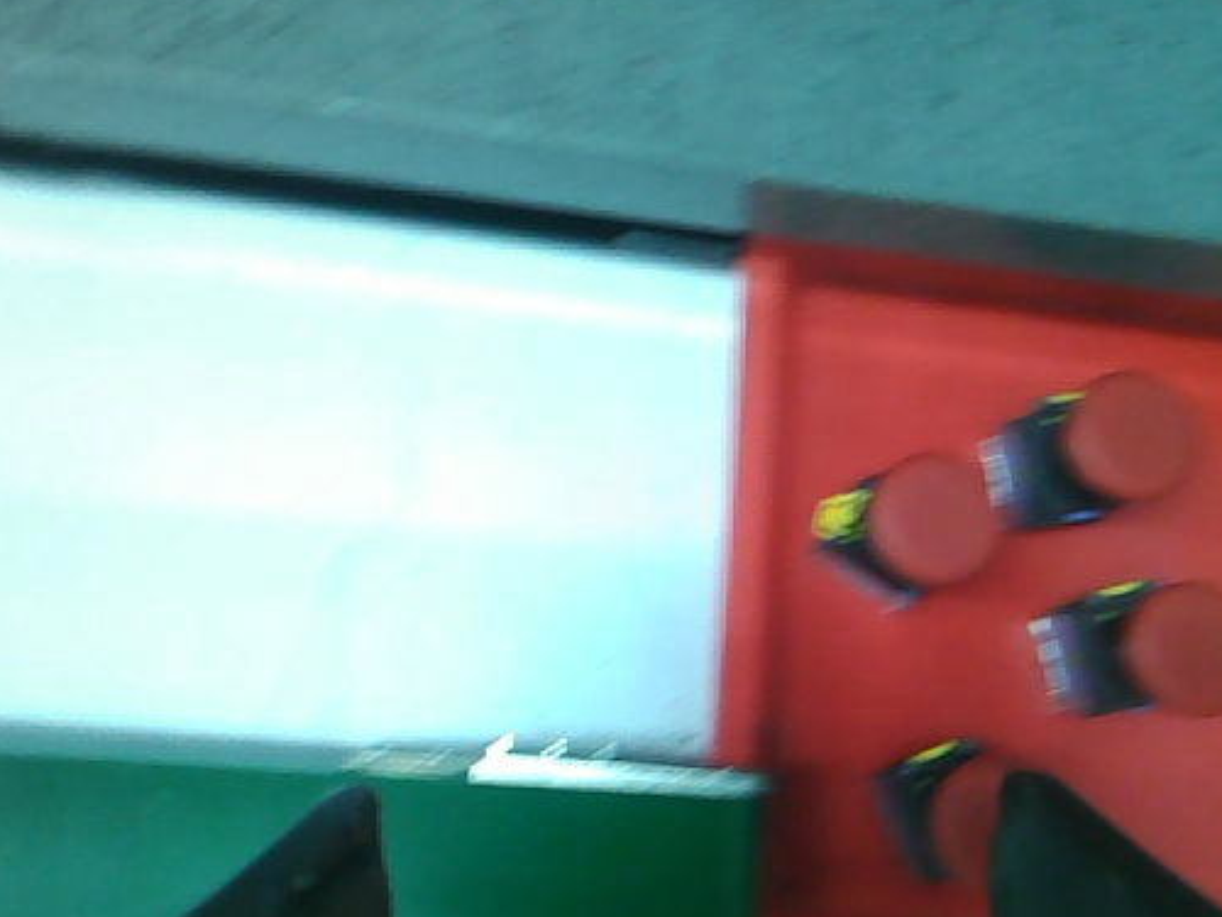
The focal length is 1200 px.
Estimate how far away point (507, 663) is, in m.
0.387
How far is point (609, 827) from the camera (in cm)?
31.8
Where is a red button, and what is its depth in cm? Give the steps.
Pixel: (1130, 436)
Edges: (1082, 399), (1183, 476)
Size in pixels = √((1183 − 1082)² + (476 − 399)²) = 127 px
Actual size ≈ 3.6 cm
Distance = focal length × actual size / size in pixels = 1200 × 3.6 / 127 = 34.0 cm
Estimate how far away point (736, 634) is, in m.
0.365
